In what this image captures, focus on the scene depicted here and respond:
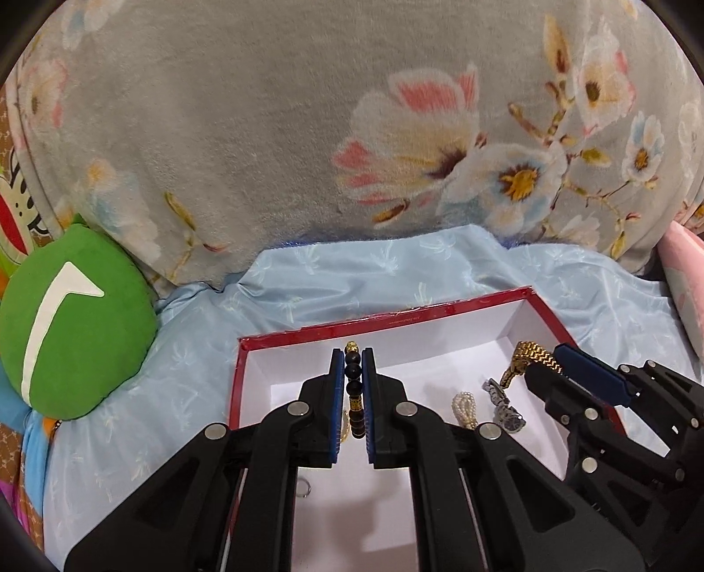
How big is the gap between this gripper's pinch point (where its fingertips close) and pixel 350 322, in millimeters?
123

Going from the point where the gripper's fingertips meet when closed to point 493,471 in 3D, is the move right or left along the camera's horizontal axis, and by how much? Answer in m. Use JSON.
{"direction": "right", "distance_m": 0.035}

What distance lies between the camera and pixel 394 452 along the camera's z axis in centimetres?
6.4

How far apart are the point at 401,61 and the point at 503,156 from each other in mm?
181

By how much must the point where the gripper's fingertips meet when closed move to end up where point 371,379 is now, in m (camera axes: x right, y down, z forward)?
(0.007, -0.001, -0.037)

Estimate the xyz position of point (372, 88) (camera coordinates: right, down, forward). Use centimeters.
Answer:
(2.0, -20.0, 22.2)

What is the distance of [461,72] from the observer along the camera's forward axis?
7.94 inches

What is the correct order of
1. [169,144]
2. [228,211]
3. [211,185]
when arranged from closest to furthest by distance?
[169,144] < [211,185] < [228,211]

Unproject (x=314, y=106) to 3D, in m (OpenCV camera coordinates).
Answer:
(-0.039, -0.186, 0.236)

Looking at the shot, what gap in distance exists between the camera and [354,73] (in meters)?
0.208

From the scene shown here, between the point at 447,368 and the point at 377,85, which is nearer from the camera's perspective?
the point at 377,85

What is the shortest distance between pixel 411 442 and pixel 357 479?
0.663 feet

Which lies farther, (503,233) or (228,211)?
(503,233)

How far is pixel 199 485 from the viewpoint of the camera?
4.4 centimetres

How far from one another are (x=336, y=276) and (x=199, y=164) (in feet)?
0.766

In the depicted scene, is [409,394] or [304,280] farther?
[304,280]

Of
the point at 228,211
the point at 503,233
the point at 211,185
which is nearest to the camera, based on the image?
the point at 211,185

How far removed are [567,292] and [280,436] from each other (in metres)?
0.439

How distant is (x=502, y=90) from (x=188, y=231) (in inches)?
17.60

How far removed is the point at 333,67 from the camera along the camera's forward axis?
0.664ft

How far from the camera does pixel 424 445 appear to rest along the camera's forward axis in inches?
2.39

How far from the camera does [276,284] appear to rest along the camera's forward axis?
0.367 m

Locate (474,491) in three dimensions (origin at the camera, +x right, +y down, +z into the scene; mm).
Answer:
(33, 56, 52)

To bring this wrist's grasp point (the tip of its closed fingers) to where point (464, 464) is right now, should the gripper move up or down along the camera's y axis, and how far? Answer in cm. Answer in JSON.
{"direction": "down", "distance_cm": 1.9}

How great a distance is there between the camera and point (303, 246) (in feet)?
1.233

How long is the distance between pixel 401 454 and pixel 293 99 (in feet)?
0.976

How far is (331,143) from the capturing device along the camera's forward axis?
0.273 metres
